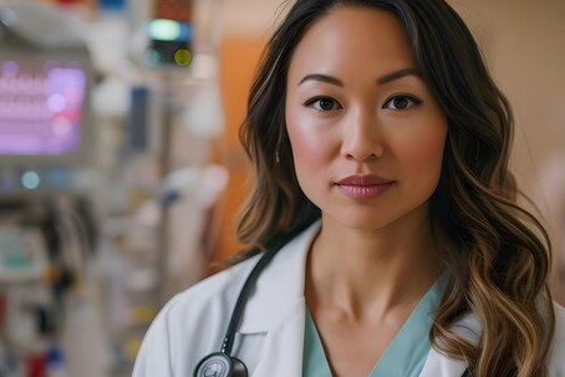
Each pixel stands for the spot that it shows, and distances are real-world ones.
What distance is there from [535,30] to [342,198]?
6.25 metres

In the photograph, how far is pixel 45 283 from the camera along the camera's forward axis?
337 cm

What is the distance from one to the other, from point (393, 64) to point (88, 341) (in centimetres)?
256

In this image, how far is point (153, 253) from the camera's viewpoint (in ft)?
14.0

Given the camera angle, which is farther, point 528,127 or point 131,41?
point 528,127

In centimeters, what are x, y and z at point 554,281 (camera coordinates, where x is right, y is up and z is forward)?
(41, -14, 151)

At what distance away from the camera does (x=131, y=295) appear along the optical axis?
4.13 m

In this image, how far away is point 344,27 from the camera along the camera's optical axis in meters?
1.23

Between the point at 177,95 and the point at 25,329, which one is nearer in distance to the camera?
the point at 25,329

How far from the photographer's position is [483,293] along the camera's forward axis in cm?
131

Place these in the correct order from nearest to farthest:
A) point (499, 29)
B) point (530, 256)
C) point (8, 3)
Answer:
point (530, 256) < point (8, 3) < point (499, 29)

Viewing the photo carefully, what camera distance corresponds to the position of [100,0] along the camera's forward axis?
171 inches

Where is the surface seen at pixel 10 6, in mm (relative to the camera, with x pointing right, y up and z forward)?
(-839, 560, 3104)

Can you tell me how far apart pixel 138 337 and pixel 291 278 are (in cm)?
285

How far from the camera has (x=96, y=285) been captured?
376 cm

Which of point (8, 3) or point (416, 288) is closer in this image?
point (416, 288)

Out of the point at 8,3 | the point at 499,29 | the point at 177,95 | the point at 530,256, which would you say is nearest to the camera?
the point at 530,256

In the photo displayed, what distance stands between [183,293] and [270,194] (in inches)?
7.4

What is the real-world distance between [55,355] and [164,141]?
0.83 metres

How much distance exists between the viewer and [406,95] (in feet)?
3.98

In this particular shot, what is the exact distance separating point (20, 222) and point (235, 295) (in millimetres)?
2122

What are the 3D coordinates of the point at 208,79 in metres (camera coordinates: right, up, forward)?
(-0.30, 0.44, 4.08)

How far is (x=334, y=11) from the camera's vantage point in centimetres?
125
